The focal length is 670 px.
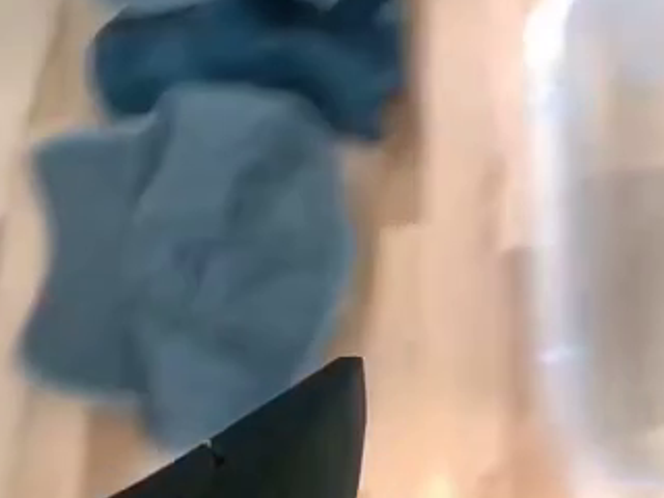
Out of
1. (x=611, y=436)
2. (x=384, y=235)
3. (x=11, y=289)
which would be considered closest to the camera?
(x=611, y=436)

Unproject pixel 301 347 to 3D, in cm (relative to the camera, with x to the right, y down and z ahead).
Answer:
(-1.4, 5.3, 37.4)

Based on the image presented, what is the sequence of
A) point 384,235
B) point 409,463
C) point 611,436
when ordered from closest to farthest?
point 611,436 → point 409,463 → point 384,235

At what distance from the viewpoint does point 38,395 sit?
18.52 inches

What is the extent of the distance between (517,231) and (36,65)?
1.261ft

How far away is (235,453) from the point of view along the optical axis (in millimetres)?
74

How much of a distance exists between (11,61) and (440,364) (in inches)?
15.95

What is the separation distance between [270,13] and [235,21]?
2.1cm

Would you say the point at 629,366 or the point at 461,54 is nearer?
the point at 629,366

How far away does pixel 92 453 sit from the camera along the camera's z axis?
0.44 metres

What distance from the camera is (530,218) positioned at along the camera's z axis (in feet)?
1.19

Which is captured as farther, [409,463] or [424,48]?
[424,48]

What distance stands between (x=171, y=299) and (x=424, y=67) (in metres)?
0.20

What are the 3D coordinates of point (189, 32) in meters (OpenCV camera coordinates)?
(-0.081, -0.128, 0.426)

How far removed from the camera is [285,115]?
38.4 cm

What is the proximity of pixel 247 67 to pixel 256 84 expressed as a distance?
0.42 inches

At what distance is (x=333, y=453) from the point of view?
8.7 centimetres

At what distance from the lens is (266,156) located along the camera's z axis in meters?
0.39

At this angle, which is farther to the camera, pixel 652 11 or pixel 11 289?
pixel 11 289

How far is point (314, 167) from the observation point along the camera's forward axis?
390 mm

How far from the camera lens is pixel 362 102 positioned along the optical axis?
379 mm

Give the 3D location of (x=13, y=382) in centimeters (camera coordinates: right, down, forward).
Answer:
(-20.1, 8.7, 48.1)
